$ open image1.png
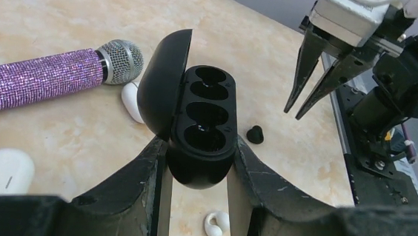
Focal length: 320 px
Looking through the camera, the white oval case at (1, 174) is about 23.1cm away.
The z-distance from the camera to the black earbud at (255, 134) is 40.3cm.
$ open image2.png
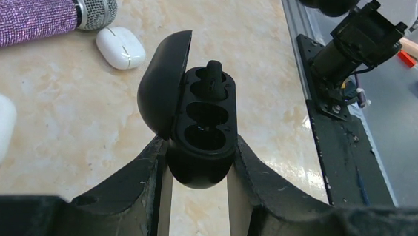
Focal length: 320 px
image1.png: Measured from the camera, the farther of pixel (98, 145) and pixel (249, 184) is pixel (98, 145).
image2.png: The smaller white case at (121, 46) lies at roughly 33.1cm from the camera.
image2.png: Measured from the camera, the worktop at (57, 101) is 28.5cm away.
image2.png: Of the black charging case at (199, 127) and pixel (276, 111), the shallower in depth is the black charging case at (199, 127).
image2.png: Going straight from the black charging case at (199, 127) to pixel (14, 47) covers 26.3cm.
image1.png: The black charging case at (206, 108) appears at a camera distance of 12.6cm.
